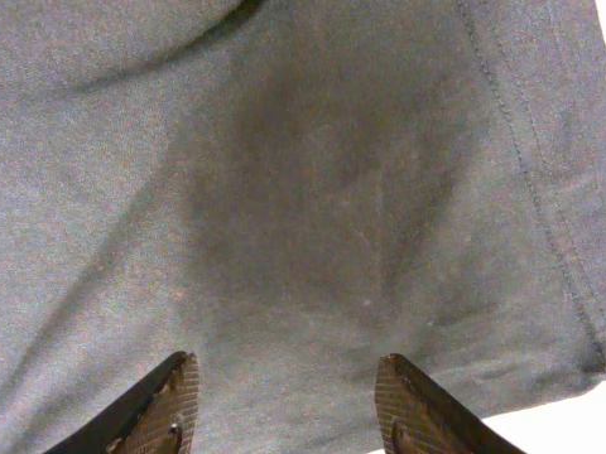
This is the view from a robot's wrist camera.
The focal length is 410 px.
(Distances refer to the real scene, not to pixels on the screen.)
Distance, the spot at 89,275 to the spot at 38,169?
Looks like 4.1 cm.
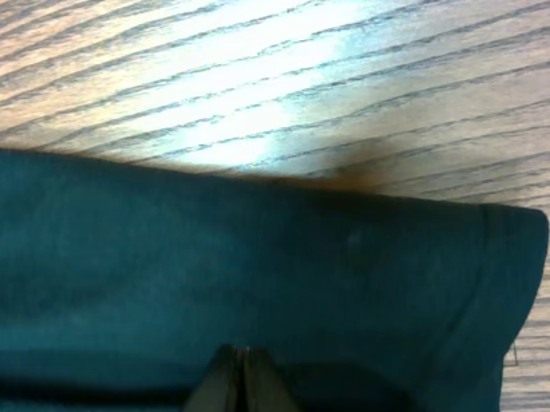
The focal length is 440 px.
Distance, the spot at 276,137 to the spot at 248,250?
Looks like 4.4 cm.
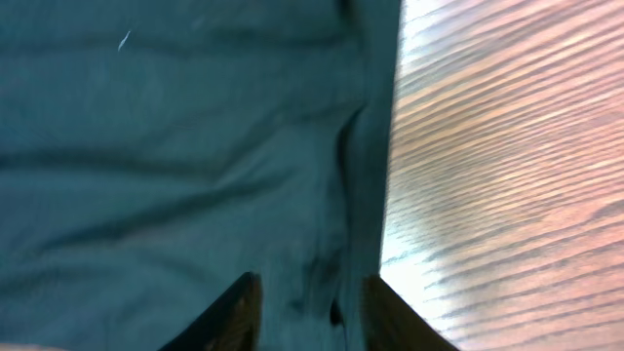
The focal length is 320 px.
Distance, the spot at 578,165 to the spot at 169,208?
Looks like 22.3 cm.
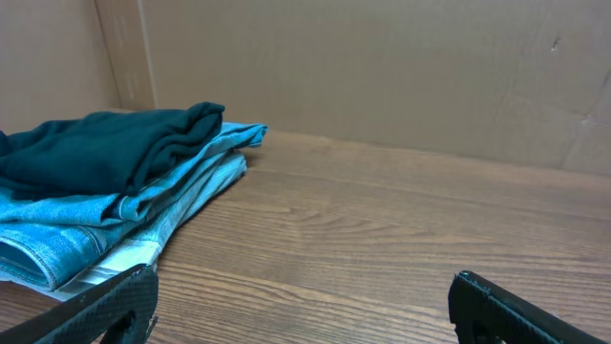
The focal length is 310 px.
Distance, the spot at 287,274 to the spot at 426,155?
Looks like 39.4 cm.
